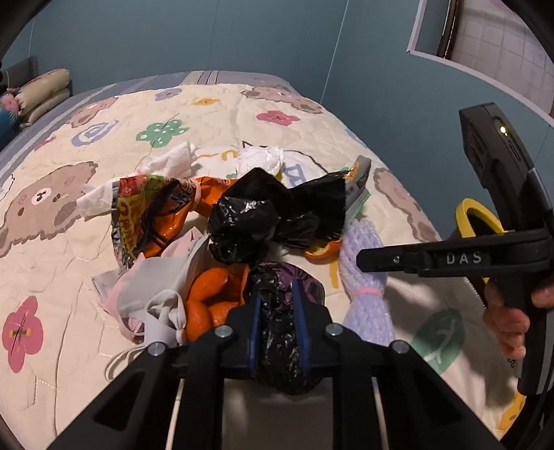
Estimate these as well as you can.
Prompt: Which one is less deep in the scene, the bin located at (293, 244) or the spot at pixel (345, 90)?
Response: Not found

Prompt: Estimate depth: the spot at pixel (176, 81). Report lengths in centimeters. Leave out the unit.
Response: 89.9

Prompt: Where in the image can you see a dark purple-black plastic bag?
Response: (280, 335)

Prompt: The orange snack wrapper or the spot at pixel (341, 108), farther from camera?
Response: spot at pixel (341, 108)

